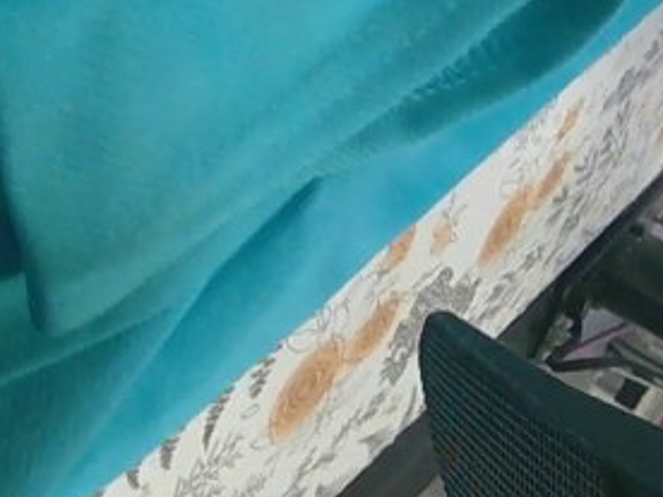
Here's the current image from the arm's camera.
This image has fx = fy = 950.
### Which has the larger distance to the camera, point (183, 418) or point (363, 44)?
point (183, 418)

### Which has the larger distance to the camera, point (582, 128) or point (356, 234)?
point (582, 128)

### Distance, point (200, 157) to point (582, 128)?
about 34 cm

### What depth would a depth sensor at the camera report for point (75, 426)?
about 17 cm

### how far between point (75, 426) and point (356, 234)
about 10 cm

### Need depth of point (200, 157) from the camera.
about 15 cm

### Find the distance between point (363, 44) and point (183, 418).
about 9 cm

